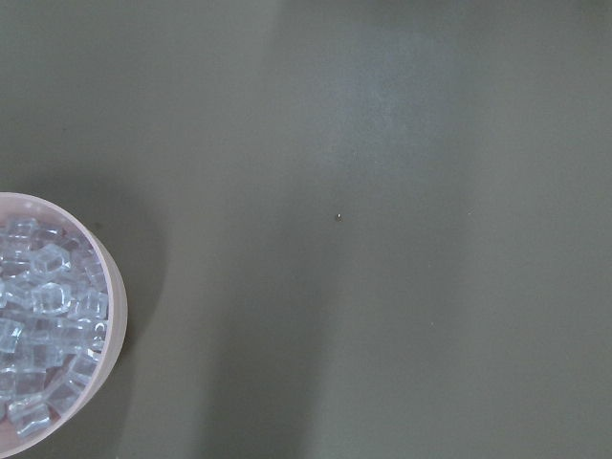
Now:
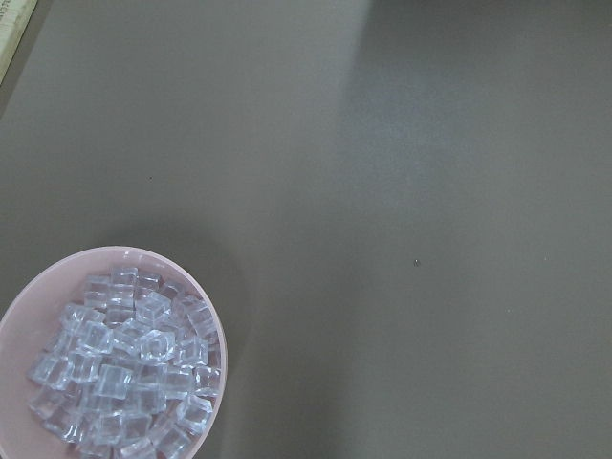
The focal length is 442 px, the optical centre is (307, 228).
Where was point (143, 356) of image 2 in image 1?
[36, 309]
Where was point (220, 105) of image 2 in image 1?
[141, 53]
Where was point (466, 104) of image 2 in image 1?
[398, 54]
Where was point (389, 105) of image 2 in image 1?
[318, 55]
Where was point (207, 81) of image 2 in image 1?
[128, 28]
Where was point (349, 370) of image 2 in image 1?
[264, 328]
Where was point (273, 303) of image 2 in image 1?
[188, 260]
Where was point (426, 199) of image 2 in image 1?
[352, 153]
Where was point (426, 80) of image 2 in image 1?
[357, 29]
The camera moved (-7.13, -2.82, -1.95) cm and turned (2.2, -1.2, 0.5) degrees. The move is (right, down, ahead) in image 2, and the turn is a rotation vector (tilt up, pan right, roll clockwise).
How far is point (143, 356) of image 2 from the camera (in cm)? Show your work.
Same point in image 1: (36, 309)
Lens distortion: small
Without the rotation = (36, 309) rotated by (-2.2, 1.2, -0.5) degrees = (47, 328)
Parallax in x = 47 - 143 = -96 px
Pixels from centre = 47 - 307 = -260 px
Depth = (focal length * move right - pixels from centre * move ahead) / parallax = (442 * (-7.13) - (-260) * (-1.95)) / (-96) = (-3151.46 - 507) / (-96) = -3658.46 / (-96) = 38.1 cm
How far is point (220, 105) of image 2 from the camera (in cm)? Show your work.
Same point in image 1: (141, 53)
Lens distortion: small
Without the rotation = (141, 53) rotated by (-2.2, 1.2, -0.5) degrees = (152, 75)
Parallax in x = 152 - 220 = -68 px
Pixels from centre = 152 - 307 = -155 px
Depth = (focal length * move right - pixels from centre * move ahead) / parallax = (442 * (-7.13) - (-155) * (-1.95)) / (-68) = (-3151.46 - 302.25) / (-68) = -3453.71 / (-68) = 50.8 cm
